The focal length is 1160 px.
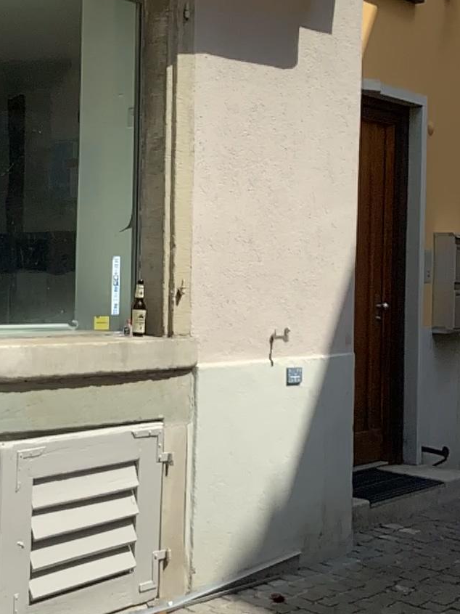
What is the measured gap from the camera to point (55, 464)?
14.0ft

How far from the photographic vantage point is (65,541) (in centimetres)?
435

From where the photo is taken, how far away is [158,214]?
481cm

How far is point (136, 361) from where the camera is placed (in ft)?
15.1

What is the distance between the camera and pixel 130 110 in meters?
4.83

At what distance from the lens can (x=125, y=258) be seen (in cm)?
488

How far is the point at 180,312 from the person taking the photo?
4895 millimetres

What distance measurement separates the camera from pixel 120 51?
485cm
